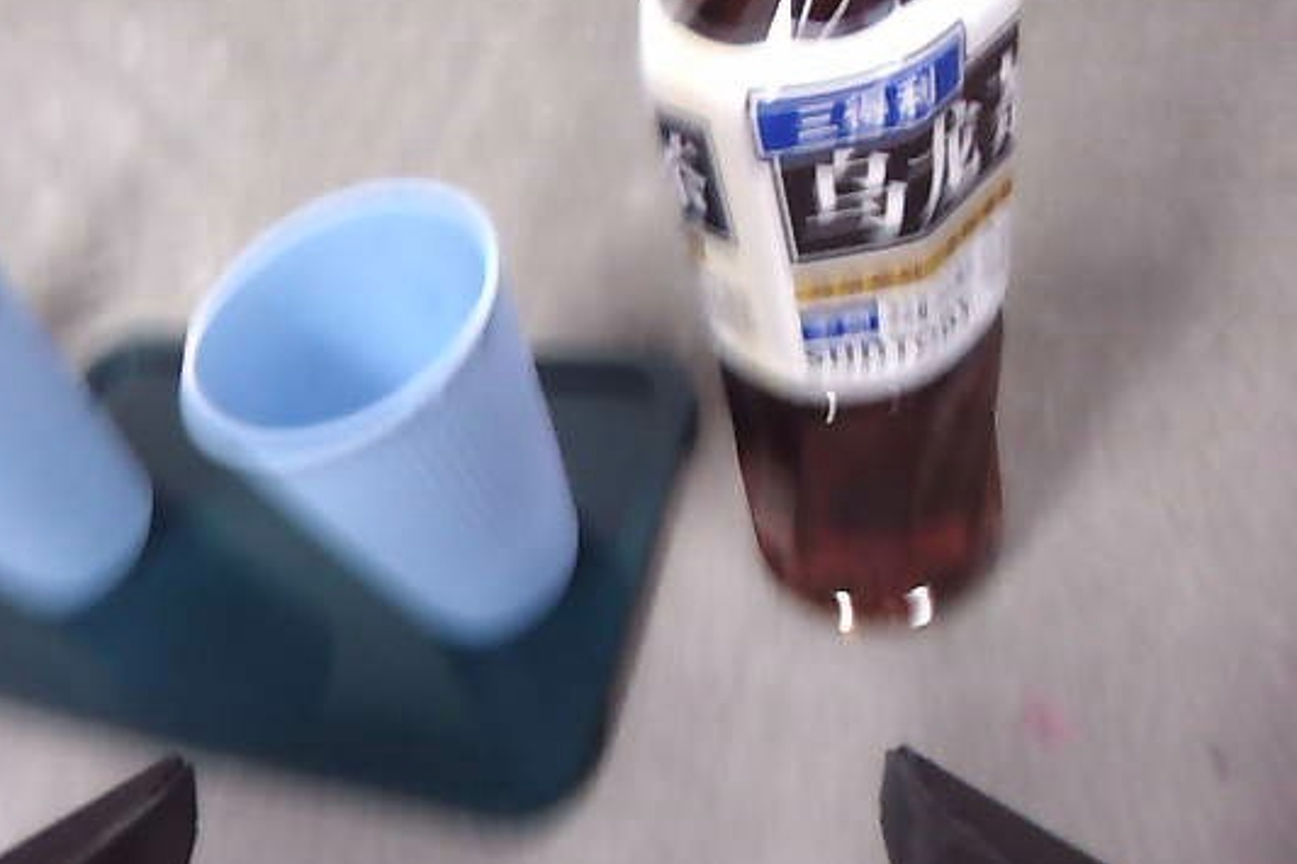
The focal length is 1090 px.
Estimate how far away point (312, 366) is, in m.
0.307
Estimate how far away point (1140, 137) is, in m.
0.368
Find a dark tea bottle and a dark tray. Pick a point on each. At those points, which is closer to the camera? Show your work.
Dark tea bottle: at (828, 79), depth ≈ 17.1 cm
Dark tray: at (239, 643), depth ≈ 35.9 cm
Depths: 17.1 < 35.9
Answer: dark tea bottle
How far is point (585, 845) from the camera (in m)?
0.290
